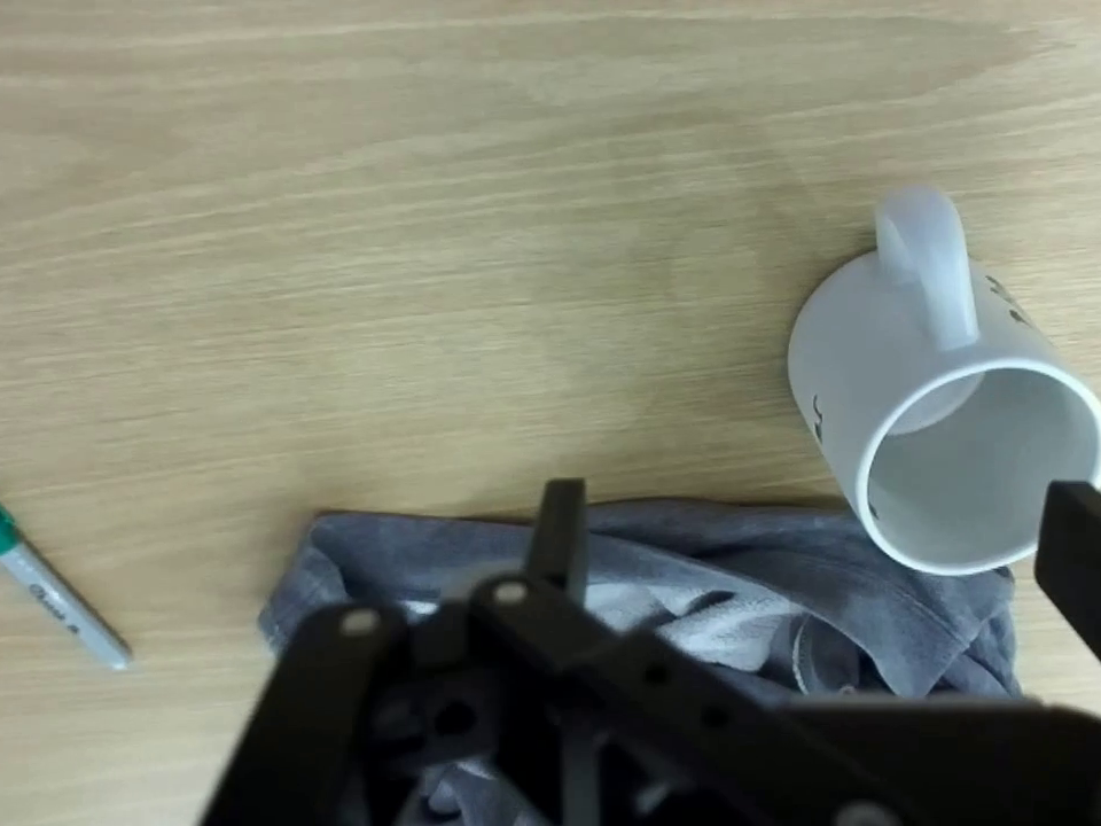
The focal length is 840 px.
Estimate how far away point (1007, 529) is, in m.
0.320
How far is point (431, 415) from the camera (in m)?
0.384
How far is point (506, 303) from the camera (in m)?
0.360
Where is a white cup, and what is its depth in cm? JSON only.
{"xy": [953, 417], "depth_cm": 37.3}
